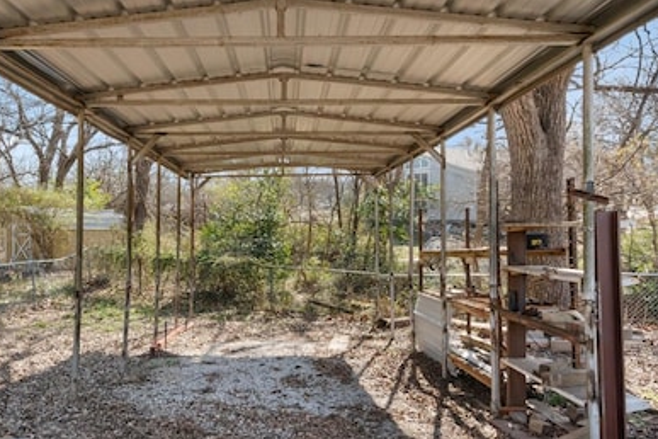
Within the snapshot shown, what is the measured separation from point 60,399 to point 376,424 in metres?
2.86

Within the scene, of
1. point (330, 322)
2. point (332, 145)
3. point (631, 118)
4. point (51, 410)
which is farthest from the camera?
point (631, 118)

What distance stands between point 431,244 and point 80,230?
16595 mm

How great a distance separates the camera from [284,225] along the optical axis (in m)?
11.4

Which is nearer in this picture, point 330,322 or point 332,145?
point 332,145

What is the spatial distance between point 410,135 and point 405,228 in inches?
306

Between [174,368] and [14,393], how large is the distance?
1753 mm

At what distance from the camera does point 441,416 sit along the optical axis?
173 inches

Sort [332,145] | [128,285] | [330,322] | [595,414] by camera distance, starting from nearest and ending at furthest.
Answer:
1. [595,414]
2. [128,285]
3. [332,145]
4. [330,322]

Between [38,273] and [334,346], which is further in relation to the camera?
[38,273]

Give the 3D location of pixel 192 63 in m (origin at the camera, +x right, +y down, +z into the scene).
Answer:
(-1.11, -1.25, 3.96)

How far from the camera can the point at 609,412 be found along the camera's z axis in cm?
323

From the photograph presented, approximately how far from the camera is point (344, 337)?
7.90 m

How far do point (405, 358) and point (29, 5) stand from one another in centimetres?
555

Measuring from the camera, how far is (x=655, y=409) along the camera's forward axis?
4.52 metres

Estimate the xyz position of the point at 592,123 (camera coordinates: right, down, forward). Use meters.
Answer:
(1.62, -0.59, 3.32)

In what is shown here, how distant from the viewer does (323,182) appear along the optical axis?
58.1 feet

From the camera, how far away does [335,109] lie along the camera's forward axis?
18.0 feet

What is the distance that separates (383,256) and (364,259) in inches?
19.6

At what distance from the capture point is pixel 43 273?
10.5 m

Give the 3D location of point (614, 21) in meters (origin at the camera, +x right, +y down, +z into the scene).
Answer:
(1.62, -1.13, 3.10)

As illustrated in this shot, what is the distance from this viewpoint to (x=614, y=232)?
3302mm

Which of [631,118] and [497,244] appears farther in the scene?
[631,118]
